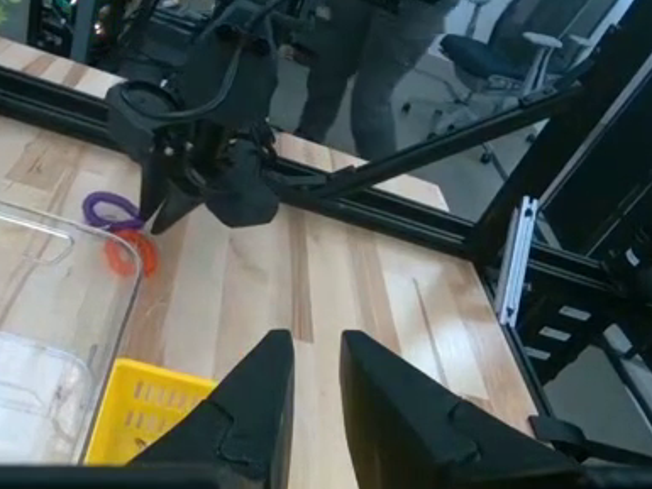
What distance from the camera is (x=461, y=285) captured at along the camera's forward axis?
666 mm

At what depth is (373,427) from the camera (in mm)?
84

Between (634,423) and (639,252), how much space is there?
1.698 metres

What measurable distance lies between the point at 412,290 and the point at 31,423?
1.347 feet

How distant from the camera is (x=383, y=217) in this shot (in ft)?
2.233

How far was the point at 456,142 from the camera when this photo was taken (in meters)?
0.625

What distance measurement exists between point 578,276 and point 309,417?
19.51 inches

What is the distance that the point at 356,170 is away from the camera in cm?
64.5

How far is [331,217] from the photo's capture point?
66.7 centimetres

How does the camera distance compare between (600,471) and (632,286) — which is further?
(632,286)

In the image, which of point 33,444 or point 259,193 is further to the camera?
point 259,193

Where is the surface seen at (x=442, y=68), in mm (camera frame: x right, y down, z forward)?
(772, -1183, 3823)

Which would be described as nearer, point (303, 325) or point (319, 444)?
point (319, 444)

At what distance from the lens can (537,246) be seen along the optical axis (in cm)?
78.2

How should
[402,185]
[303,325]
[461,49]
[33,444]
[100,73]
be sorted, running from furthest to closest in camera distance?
[461,49] → [402,185] → [100,73] → [303,325] → [33,444]

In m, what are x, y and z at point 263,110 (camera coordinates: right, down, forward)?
(-0.048, -0.100, 0.411)

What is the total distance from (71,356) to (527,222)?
0.521 metres

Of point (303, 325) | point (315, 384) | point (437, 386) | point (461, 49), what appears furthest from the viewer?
point (461, 49)

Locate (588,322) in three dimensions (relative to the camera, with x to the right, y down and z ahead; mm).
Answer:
(359, 108, 789)

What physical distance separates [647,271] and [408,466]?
31.72 inches

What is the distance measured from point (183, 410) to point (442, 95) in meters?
3.867

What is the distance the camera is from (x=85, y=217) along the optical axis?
0.490 meters

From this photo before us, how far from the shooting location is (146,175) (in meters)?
0.438
